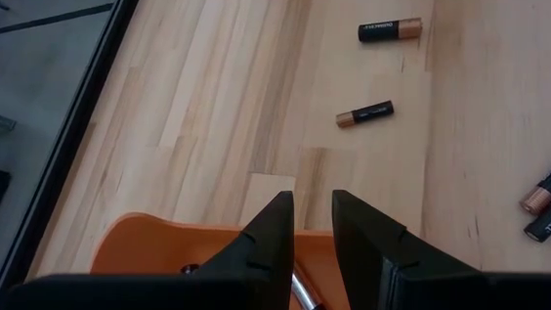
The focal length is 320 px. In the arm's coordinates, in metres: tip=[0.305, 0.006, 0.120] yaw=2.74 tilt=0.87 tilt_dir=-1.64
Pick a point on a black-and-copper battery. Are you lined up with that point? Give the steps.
Black-and-copper battery: pixel (547, 192)
Going straight down, the gripper lands at: (361, 253)
Offset right in the picture ≈ 0.109 m
Offset up in the picture ≈ 0.026 m
Picture right, in the arm's axes = (cos(yaw), sin(yaw)) = (cos(2.74), sin(2.74)) = (-0.920, 0.391)
Picture up, in the arm's axes = (-sin(yaw), cos(yaw)) = (-0.391, -0.920)
Move = offset right × picture right + offset up × picture up = 0.109 × (-0.920, 0.391) + 0.026 × (-0.391, -0.920) = (-0.110, 0.019) m
Target = tip + move = (0.305, 0.006) + (-0.110, 0.019) = (0.195, 0.025) m
Length of the move = √((-0.110)² + 0.019²) = 0.112 m
Lined up (within 0.02 m)? 0.112 ≥ 0.02, so no
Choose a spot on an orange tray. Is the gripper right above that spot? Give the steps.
Orange tray: pixel (150, 245)
Going straight down, the gripper lands at: (361, 253)
Offset right in the picture ≈ -0.139 m
Offset up in the picture ≈ 0.008 m
Picture right, in the arm's axes = (cos(yaw), sin(yaw)) = (cos(2.74), sin(2.74)) = (-0.920, 0.391)
Picture up, in the arm's axes = (-sin(yaw), cos(yaw)) = (-0.391, -0.920)
Move = offset right × picture right + offset up × picture up = -0.139 × (-0.920, 0.391) + 0.008 × (-0.391, -0.920) = (0.125, -0.062) m
Target = tip + move = (0.305, 0.006) + (0.125, -0.062) = (0.430, -0.056) m
Length of the move = √(0.125² + (-0.062)²) = 0.140 m
Lined up (within 0.02 m)? 0.140 ≥ 0.02, so no
